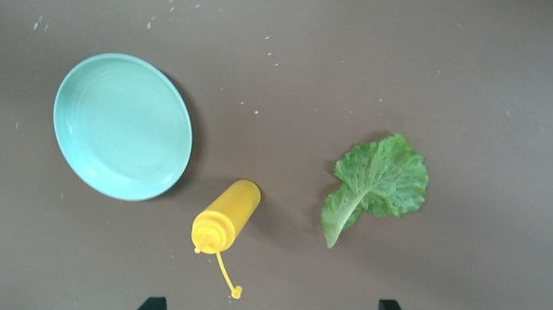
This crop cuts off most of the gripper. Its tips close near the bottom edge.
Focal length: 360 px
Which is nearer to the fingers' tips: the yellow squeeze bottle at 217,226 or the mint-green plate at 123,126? yellow squeeze bottle
